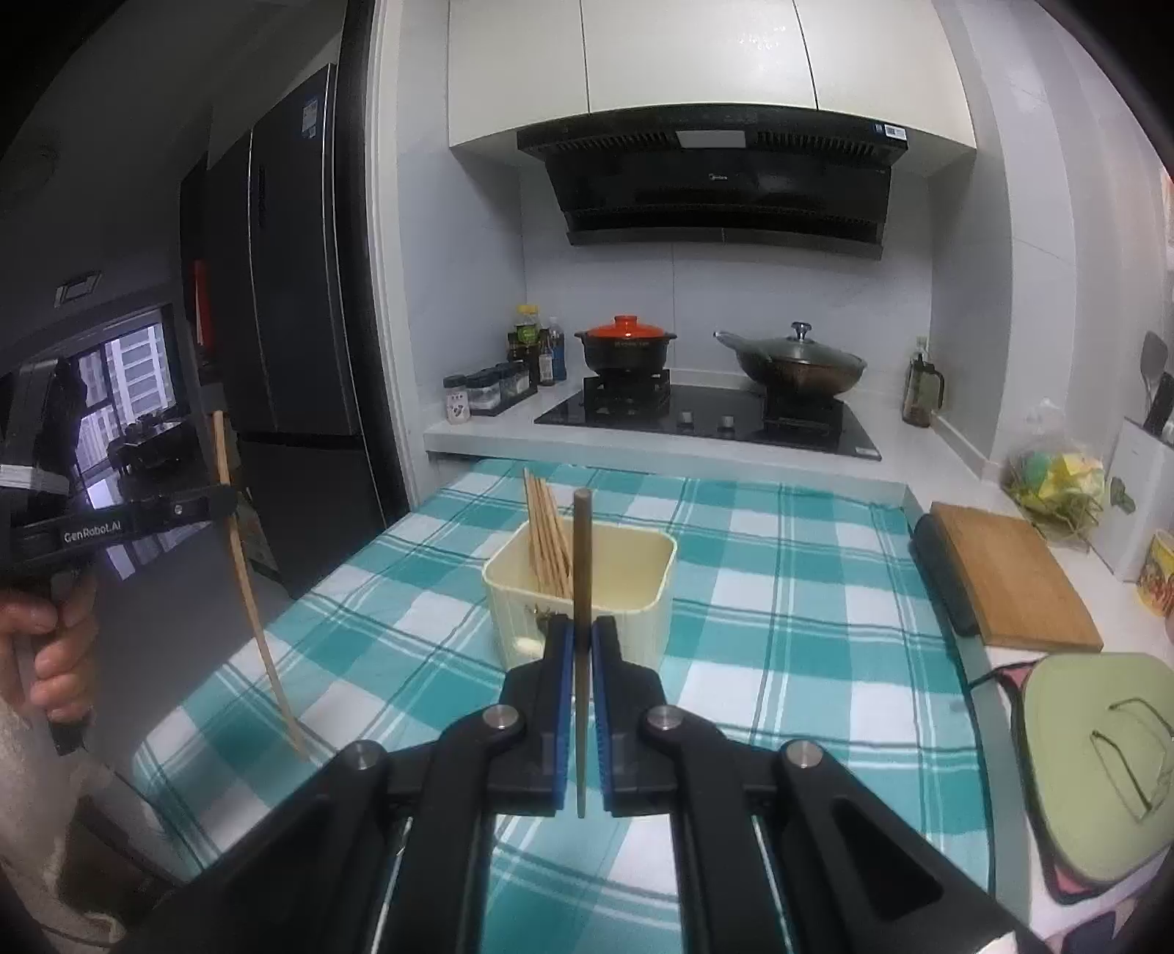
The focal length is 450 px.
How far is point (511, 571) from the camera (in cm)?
43.9
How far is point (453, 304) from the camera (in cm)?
101.9
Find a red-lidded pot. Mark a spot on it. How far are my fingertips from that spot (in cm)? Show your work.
Where the fingertips would meet: at (582, 631), depth ≈ 12.9 cm
Red-lidded pot: at (625, 349), depth ≈ 99.1 cm
Forward = object depth - fingertip depth = 99.1 - 12.9 = 86.2 cm
Right of the fingertips ≈ 10.6 cm
Down from the fingertips ≈ -40.0 cm
Distance = √(forward² + right² + down²) = √(86.2² + 10.6² + (-40.0)²) = 95.6 cm
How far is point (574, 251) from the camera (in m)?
1.23
